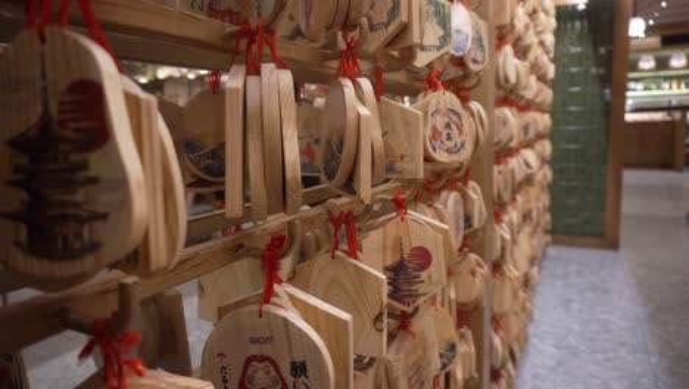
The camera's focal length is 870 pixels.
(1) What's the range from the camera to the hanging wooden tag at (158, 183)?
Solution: Around 39.1cm.
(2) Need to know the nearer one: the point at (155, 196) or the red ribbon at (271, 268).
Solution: Should be the point at (155, 196).
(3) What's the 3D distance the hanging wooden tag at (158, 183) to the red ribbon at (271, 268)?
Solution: My estimate is 14.6cm.
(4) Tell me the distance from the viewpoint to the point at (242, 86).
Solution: The point at (242, 86) sits about 47.8cm away.
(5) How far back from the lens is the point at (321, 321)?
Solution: Close to 53.3cm.
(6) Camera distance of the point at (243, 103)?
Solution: Its depth is about 48.8cm.
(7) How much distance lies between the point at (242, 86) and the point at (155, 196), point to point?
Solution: They're about 10.9cm apart.
